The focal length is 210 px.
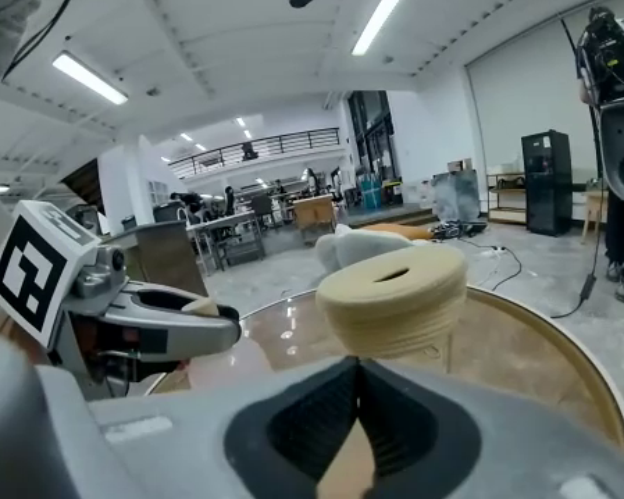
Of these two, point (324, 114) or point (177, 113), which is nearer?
point (177, 113)

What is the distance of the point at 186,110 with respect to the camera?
3205mm

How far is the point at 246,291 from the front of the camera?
2214 mm

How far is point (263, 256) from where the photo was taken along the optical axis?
376.5 cm

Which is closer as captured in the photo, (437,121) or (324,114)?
(437,121)

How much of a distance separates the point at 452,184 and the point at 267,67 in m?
3.493

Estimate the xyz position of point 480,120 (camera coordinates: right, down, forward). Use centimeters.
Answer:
(264.6, -218.5, 242.6)

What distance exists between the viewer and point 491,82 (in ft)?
6.399

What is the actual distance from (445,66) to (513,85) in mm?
1331

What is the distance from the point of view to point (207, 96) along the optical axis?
9.800ft

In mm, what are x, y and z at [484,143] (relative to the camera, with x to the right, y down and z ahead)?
(2740, -1791, 2506)

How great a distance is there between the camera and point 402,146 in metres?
4.659

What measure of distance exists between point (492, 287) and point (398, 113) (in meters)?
5.017

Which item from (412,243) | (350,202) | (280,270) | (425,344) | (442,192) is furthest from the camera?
(350,202)

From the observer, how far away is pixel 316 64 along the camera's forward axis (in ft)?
9.420

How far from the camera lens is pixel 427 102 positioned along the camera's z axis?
3.267m

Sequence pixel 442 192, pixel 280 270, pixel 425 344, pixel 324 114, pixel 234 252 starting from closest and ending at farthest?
pixel 425 344, pixel 280 270, pixel 442 192, pixel 234 252, pixel 324 114

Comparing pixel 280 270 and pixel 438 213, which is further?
pixel 438 213

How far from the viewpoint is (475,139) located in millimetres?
2544

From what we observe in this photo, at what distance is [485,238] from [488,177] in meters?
1.423

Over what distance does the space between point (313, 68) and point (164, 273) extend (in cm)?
381.9

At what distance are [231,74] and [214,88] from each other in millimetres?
448

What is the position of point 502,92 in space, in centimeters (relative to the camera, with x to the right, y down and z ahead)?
(264.6, -238.3, 184.6)
